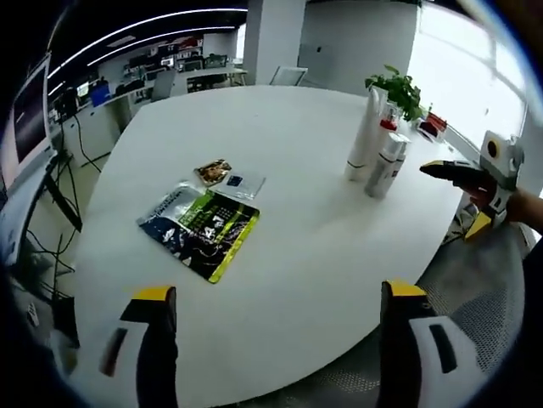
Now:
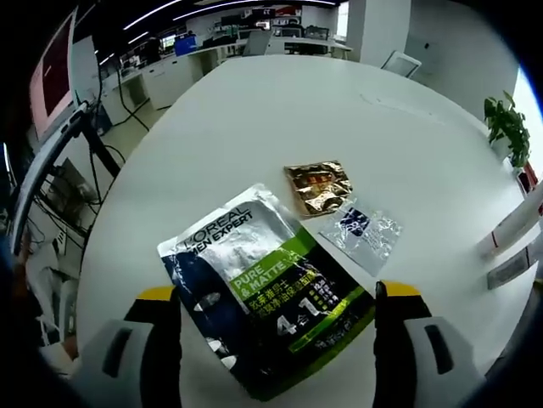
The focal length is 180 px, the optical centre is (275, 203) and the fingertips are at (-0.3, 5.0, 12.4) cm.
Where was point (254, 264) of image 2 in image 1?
[187, 210]
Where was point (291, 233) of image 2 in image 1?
[202, 194]
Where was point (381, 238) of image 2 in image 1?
[251, 184]
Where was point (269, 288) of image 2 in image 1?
[197, 217]
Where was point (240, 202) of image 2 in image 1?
[175, 189]
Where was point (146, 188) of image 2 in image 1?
[115, 201]
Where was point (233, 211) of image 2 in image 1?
[172, 193]
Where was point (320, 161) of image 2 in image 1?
[213, 161]
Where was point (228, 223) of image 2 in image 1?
[171, 198]
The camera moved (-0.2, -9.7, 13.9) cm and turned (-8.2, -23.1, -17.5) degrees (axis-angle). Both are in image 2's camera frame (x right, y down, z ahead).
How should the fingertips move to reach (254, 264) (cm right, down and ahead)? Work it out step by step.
In image 1: (187, 210)
Lens distortion: small
With the camera's turn undone = (187, 210) rotated by (8.2, 23.1, 17.5) degrees = (270, 171)
Parallax in y = 171 - 264 = -93 px
Pixels from centre = 171 - 203 = -32 px
Depth = (focal length * move down - pixels from centre * move ahead) / parallax = (180 * (-9.7) - (-32) * 13.9) / (-93) = (-1746 - (-444.8)) / (-93) = -1301.2 / (-93) = 14.0 cm
Right of the camera ≈ -1.7 cm
Down from the camera ≈ 5.0 cm
Offset = (right, down, depth) - fingertips = (-1.7, 5.0, 14.0) - (-0.3, 5.0, 12.4) = (-1.4, 0.0, 1.6) cm
Between the fingers? no
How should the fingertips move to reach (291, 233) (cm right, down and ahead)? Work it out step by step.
In image 1: (202, 194)
Lens distortion: small
With the camera's turn undone = (202, 194) rotated by (8.2, 23.1, 17.5) degrees = (286, 159)
Parallax in y = 159 - 233 = -74 px
Pixels from centre = 159 - 203 = -44 px
Depth = (focal length * move down - pixels from centre * move ahead) / parallax = (180 * (-9.7) - (-44) * 13.9) / (-74) = (-1746 - (-611.6)) / (-74) = -1134.4 / (-74) = 15.3 cm
Right of the camera = (x - centre x) * depth / focal length = (291 - 275) * 15.3 / 180 = 1.4 cm
Down from the camera = (y - centre y) * depth / focal length = (233 - 203) * 15.3 / 180 = 2.5 cm
Offset = (right, down, depth) - fingertips = (1.4, 2.5, 15.3) - (-0.3, 5.0, 12.4) = (1.7, -2.5, 2.9) cm
Between the fingers? no
